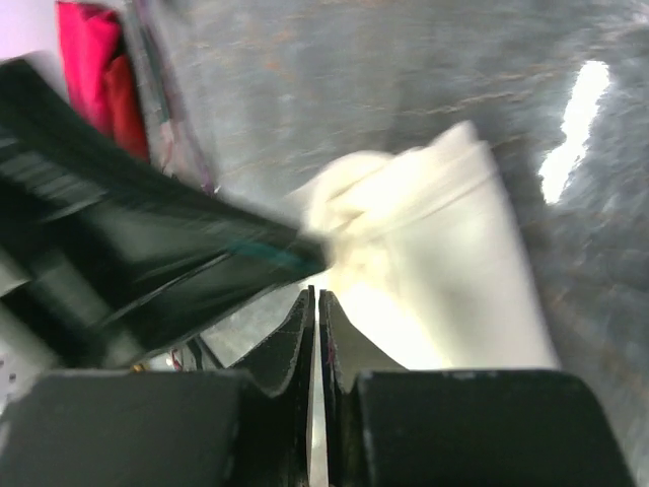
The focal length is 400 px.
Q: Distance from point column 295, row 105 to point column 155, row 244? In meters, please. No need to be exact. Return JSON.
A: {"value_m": 0.10}
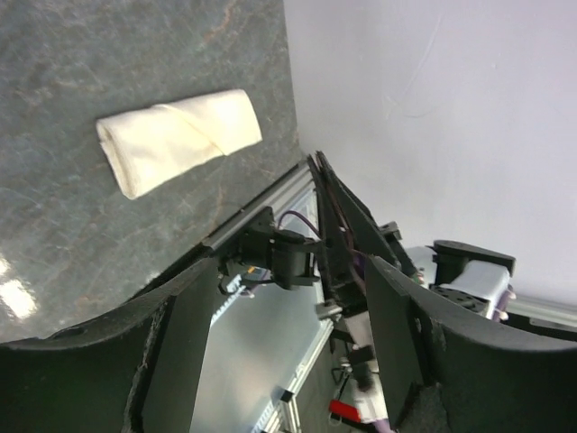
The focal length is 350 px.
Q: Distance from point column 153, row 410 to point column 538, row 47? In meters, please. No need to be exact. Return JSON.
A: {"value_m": 0.70}
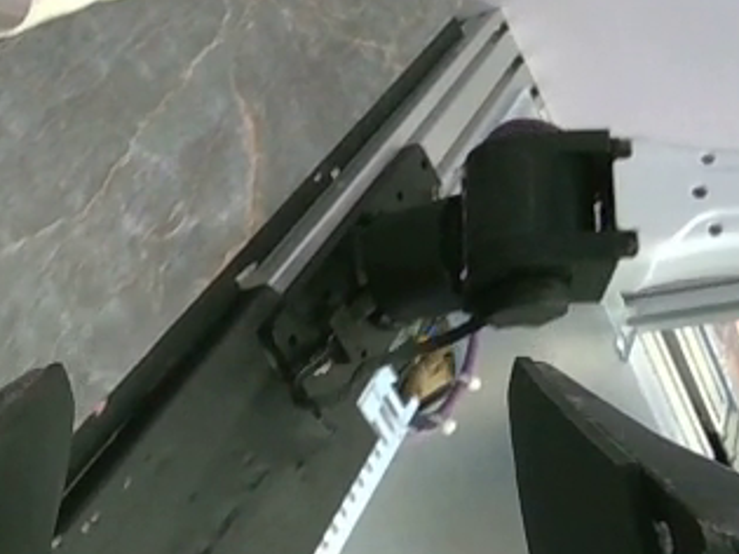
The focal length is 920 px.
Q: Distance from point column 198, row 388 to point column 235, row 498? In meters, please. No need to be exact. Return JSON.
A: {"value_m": 0.05}
